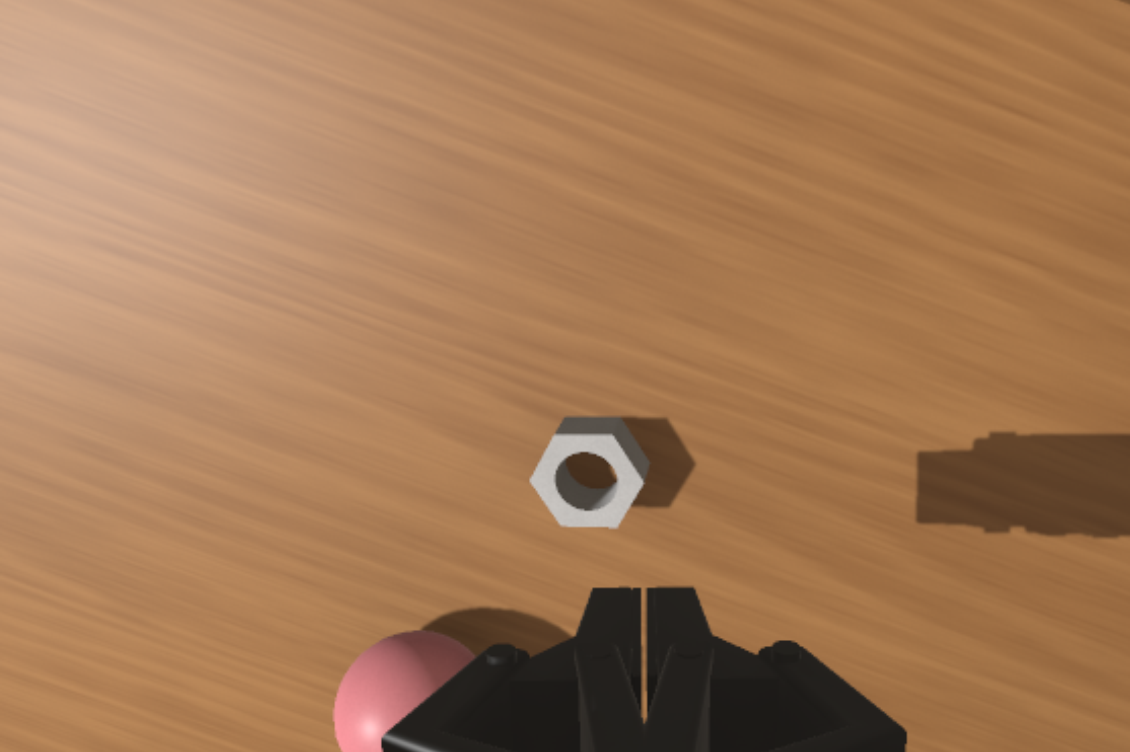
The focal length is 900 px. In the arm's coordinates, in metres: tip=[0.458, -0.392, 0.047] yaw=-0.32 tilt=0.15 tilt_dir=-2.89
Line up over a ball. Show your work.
Ball: pixel (390, 692)
Where the gripper would land: (677, 475)
Offset right in the picture ≈ -0.071 m
Offset up in the picture ≈ -0.049 m
Picture right, in the arm's axes = (cos(yaw), sin(yaw)) = (cos(-0.32), sin(-0.32)) = (0.949, -0.315)
Picture up, in the arm's axes = (-sin(yaw), cos(yaw)) = (0.315, 0.949)
Move = offset right * picture right + offset up * picture up = -0.071 * (0.949, -0.315) + (-0.049) * (0.315, 0.949) = (-0.083, -0.024) m
New position = tip + move = (0.458, -0.392) + (-0.083, -0.024) = (0.375, -0.416) m
Distance to move = sqrt((-0.083)^2 + (-0.024)^2) = 0.086 m
Already lined up (within 0.02 m)? 0.086 >= 0.02, so no
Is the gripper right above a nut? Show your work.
Nut: pixel (573, 493)
Where the gripper would land: (677, 475)
Offset right in the picture ≈ -0.028 m
Offset up in the picture ≈ -0.003 m
Picture right, in the arm's axes = (cos(yaw), sin(yaw)) = (cos(-0.32), sin(-0.32)) = (0.949, -0.315)
Picture up, in the arm's axes = (-sin(yaw), cos(yaw)) = (0.315, 0.949)
Move = offset right * picture right + offset up * picture up = -0.028 * (0.949, -0.315) + (-0.003) * (0.315, 0.949) = (-0.028, 0.006) m
New position = tip + move = (0.458, -0.392) + (-0.028, 0.006) = (0.430, -0.386) m
Distance to move = sqrt((-0.028)^2 + 0.006^2) = 0.029 m
Lined up (within 0.02 m)? 0.029 >= 0.02, so no
